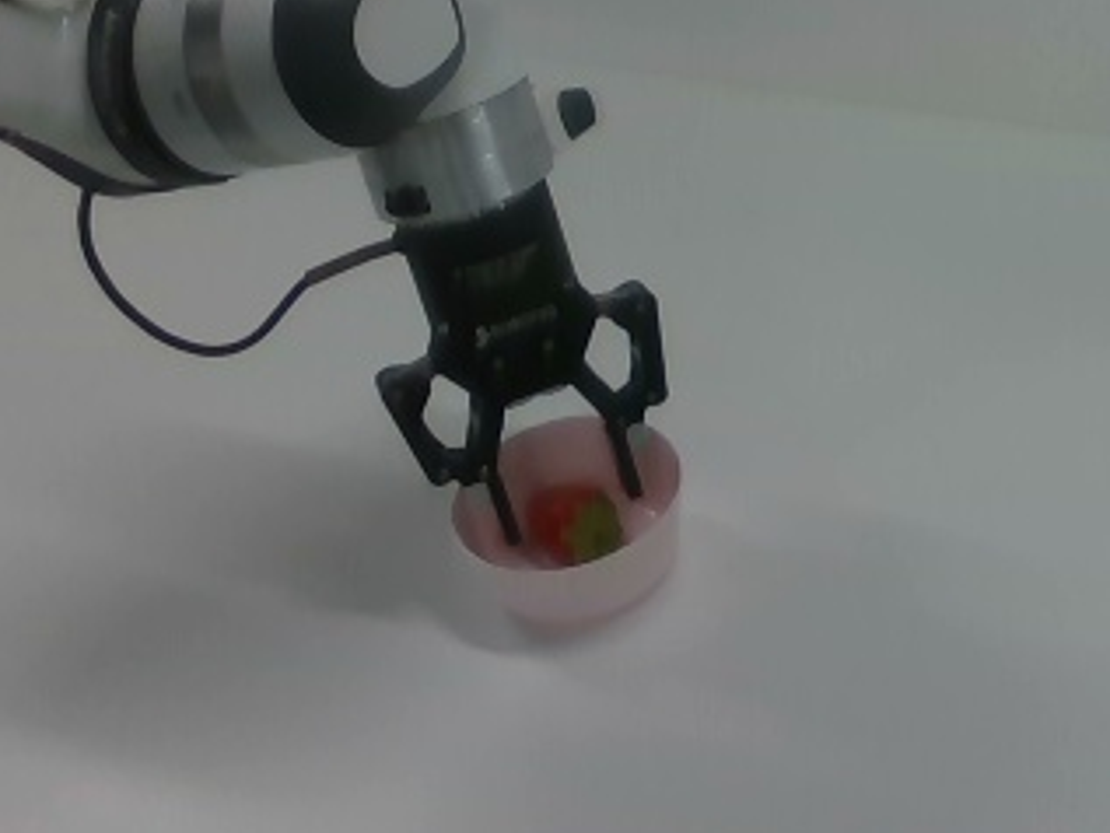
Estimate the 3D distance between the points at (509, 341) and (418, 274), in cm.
5.7
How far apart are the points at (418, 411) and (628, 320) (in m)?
0.11
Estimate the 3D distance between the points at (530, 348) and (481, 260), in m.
0.06
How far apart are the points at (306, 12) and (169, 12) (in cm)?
6.4
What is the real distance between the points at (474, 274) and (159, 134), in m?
0.16
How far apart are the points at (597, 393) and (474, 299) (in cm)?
8.6
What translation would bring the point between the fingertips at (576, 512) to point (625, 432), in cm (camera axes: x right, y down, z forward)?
2.6, -4.1, -0.9
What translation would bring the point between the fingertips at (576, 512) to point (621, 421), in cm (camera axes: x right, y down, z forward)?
2.5, -4.8, -1.7
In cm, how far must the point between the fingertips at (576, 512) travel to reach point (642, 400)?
6.9
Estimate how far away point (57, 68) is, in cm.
89.2
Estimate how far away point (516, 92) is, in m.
0.99
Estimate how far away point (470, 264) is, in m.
0.99
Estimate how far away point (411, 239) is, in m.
1.00
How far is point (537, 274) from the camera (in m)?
1.00
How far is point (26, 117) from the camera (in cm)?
87.7
